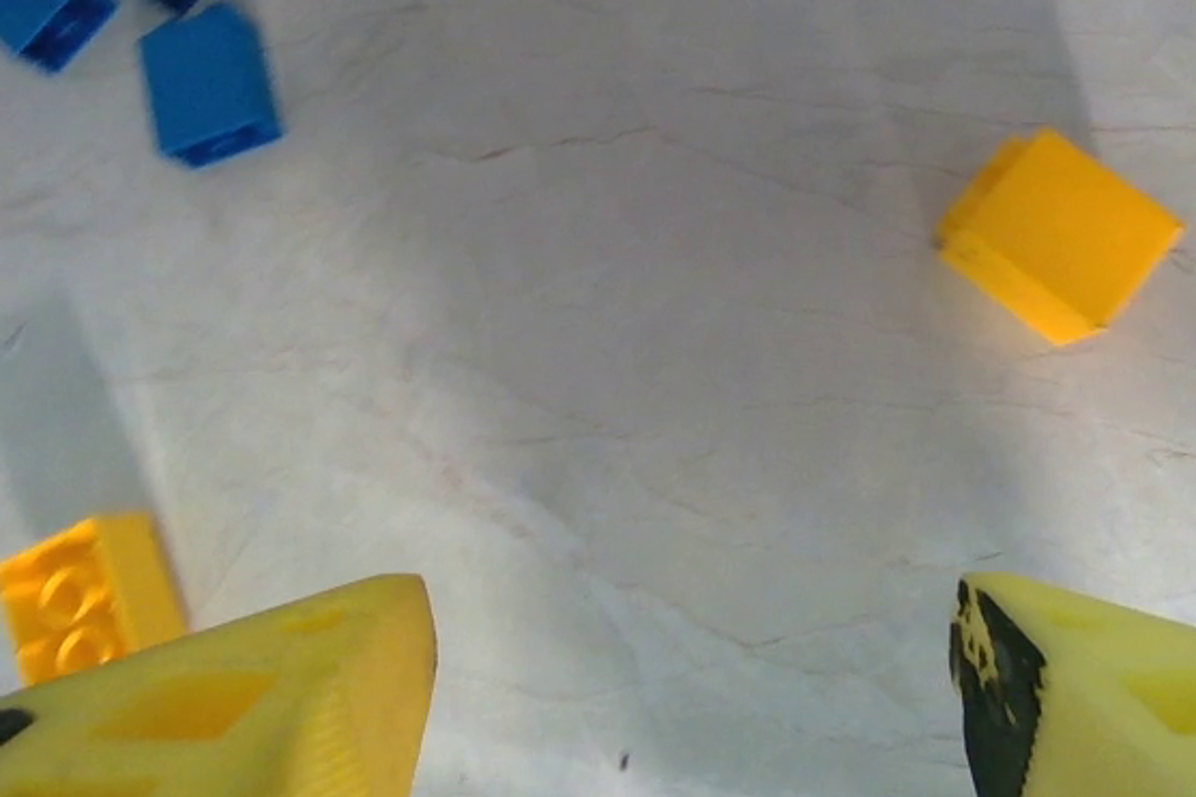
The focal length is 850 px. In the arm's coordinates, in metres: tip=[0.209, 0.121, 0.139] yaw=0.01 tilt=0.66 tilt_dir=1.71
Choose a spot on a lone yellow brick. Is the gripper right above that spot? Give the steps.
Lone yellow brick: pixel (1057, 237)
Going straight down, the gripper lands at: (741, 532)
Gap right in the picture: about 0.075 m
Gap up in the picture: about 0.066 m
Picture right, in the arm's axes = (cos(yaw), sin(yaw)) = (cos(0.01), sin(0.01)) = (1.000, 0.010)
Picture up, in the arm's axes = (-sin(yaw), cos(yaw)) = (-0.010, 1.000)
Move = gap right * picture right + gap up * picture up = 0.075 * (1.000, 0.010) + 0.066 * (-0.010, 1.000) = (0.074, 0.067) m
New position = tip + move = (0.209, 0.121) + (0.074, 0.067) = (0.283, 0.188) m
Length of the move = sqrt(0.074^2 + 0.067^2) = 0.100 m
Lined up (within 0.02 m)? 0.100 >= 0.02, so no
